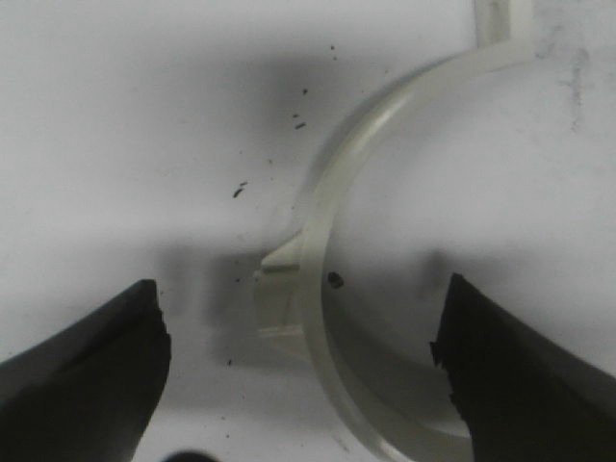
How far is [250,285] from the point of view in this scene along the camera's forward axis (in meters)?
0.140

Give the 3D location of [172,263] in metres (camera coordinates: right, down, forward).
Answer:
(-0.040, 0.016, 0.139)

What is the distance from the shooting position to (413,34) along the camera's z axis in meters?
0.131

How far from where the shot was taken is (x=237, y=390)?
0.477 ft

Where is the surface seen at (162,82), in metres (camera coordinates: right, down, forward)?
(-0.041, -0.035, 0.132)

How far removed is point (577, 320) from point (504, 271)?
1.07 inches

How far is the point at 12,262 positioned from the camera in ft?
0.455

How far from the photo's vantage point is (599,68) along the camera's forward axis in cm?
13.2

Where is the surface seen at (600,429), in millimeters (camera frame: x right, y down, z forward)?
(40, 30, 65)

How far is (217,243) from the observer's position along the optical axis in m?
0.138

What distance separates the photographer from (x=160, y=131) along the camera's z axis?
0.134m

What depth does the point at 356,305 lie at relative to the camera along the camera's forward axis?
0.142 meters

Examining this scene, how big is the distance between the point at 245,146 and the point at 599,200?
0.338 feet

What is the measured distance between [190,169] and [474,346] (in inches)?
3.44

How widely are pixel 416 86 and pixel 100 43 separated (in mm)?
87

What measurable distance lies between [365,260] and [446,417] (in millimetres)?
56

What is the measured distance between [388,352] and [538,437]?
0.215 ft

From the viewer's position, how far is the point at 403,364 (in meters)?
0.145
